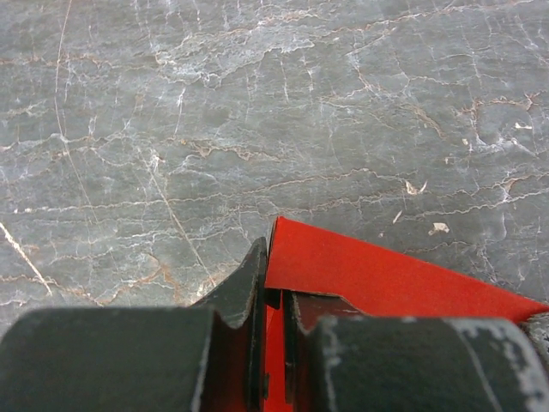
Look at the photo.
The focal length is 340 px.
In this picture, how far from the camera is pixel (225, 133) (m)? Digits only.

0.193

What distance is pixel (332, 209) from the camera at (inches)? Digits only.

7.2

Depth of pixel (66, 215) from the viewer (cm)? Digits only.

18.7

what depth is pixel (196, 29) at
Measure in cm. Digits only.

20.9

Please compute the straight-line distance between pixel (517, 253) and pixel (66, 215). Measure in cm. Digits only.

24.4

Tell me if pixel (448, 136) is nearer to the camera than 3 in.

no

